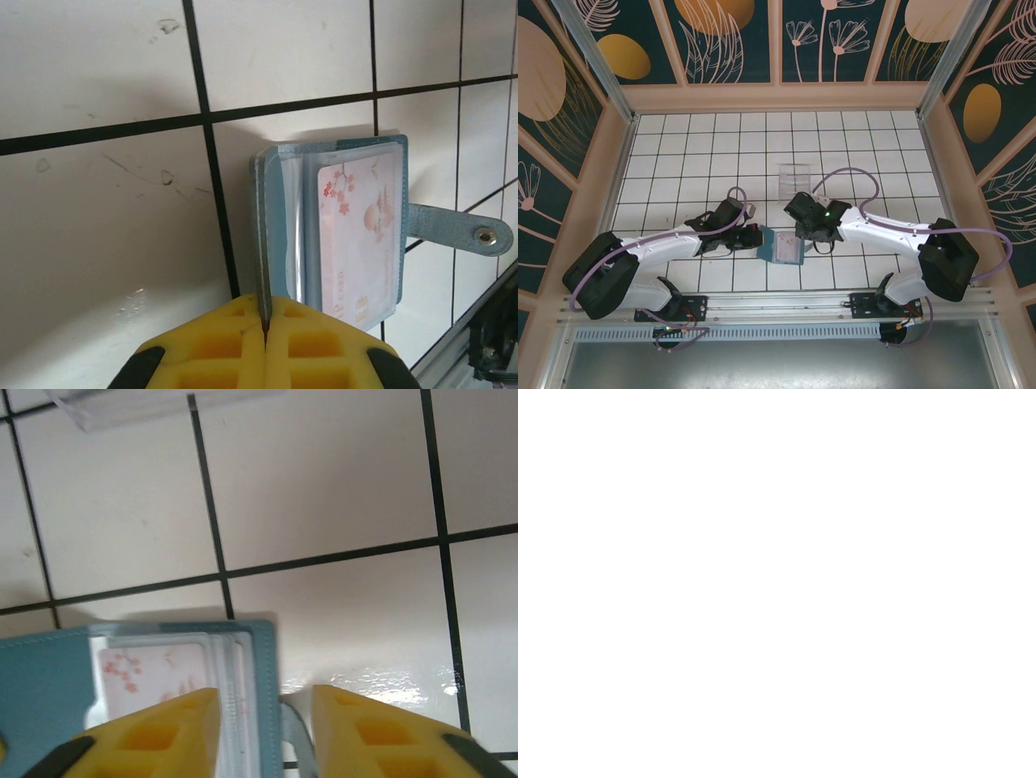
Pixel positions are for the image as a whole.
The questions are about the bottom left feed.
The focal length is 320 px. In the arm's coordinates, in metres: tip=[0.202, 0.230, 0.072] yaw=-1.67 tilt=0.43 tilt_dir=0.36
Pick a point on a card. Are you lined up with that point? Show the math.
Card: pixel (151, 672)
Going straight down, the gripper lands at: (290, 648)
Error right in the picture ≈ -0.073 m
Error up in the picture ≈ -0.014 m
Picture right, in the arm's axes = (cos(yaw), sin(yaw)) = (cos(-1.67), sin(-1.67)) = (-0.099, -0.995)
Picture up, in the arm's axes = (-sin(yaw), cos(yaw)) = (0.995, -0.099)
Move = error right × picture right + error up × picture up = -0.073 × (-0.099, -0.995) + (-0.014) × (0.995, -0.099) = (-0.007, 0.074) m
Target = tip + move = (0.202, 0.230) + (-0.007, 0.074) = (0.195, 0.304) m
Distance to move = √((-0.007)² + 0.074²) = 0.074 m
Lined up (within 0.02 m)? 0.074 ≥ 0.02, so no
